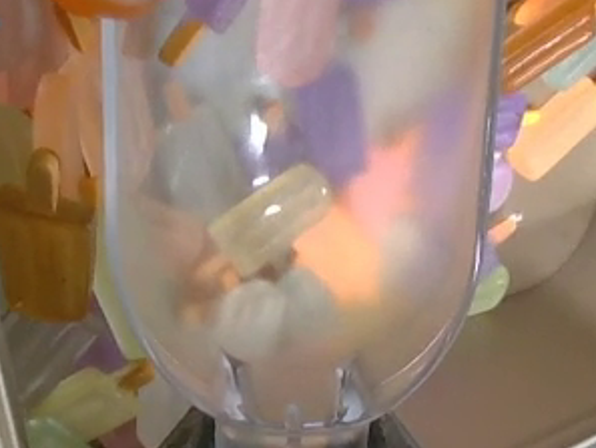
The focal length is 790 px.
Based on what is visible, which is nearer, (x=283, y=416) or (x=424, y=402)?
(x=283, y=416)

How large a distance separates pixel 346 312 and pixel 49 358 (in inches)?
2.14

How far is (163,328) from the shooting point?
0.417ft

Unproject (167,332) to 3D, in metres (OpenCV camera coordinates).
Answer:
(-0.021, 0.018, 0.127)

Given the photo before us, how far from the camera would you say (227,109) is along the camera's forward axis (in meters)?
0.130

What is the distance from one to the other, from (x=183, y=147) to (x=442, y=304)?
0.051m

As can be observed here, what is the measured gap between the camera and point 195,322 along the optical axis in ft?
0.420

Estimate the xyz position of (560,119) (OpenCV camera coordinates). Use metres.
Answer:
(0.072, -0.028, 0.218)

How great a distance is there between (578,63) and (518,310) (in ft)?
0.274

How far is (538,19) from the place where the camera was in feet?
0.630

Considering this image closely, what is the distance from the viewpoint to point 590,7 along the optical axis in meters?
0.197

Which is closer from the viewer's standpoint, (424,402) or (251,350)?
(251,350)

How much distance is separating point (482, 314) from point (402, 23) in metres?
0.141

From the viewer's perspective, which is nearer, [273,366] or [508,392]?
[273,366]

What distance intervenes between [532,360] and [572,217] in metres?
0.048

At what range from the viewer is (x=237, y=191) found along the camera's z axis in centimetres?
13.1

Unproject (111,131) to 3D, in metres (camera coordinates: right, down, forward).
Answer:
(-0.030, -0.014, 0.128)

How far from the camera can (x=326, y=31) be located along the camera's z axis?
132mm

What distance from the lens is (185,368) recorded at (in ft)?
0.411

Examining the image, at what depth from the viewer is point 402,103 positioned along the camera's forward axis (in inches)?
5.38
